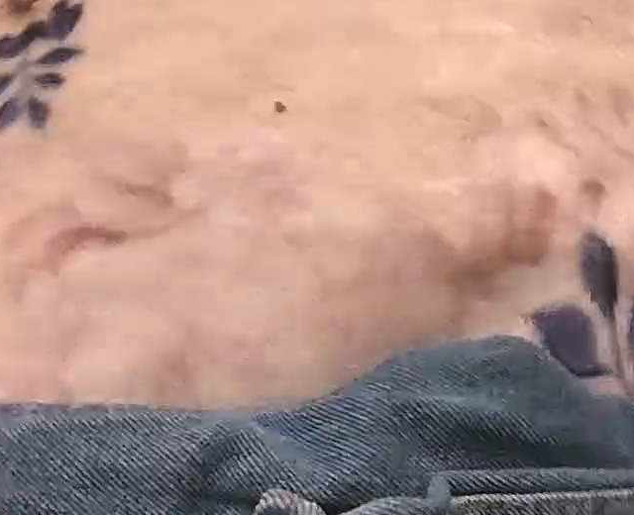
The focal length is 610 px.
### depth from camera for the point at <314, 16>
Give it in cm.
17.2cm

### Tell me the distance from the camera to the point at <175, 207>. Give it in cm.
14.5cm

### Find the depth of the point at <328, 90>. Give it in cm.
16.4cm

### The point at <314, 16> and the point at <175, 207>: distance? Give it in cm.
7.3cm

### Which object lies further away from the lens, the point at <331, 47> or the point at <215, 238>?
the point at <331, 47>

### In this photo, does the point at <428, 145> lie less than 7.2cm from the point the shot was taken from? Reply YES or NO.
NO

